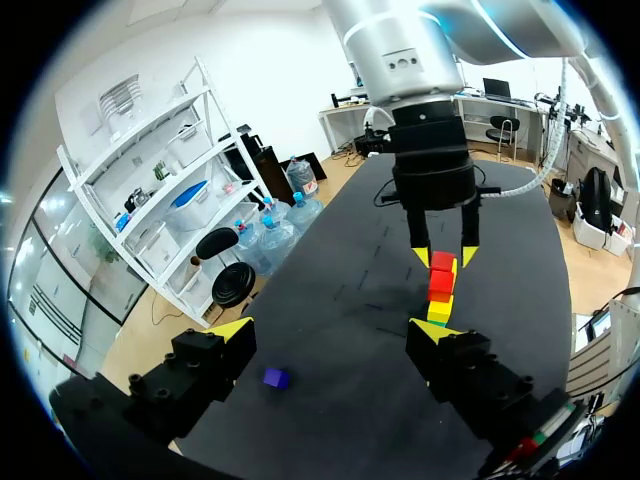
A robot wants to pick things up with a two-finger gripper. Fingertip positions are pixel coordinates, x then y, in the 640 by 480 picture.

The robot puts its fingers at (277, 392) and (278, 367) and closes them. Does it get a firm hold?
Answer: Yes

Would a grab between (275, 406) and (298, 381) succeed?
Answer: No

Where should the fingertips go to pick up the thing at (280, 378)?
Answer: [[266, 390], [291, 366]]

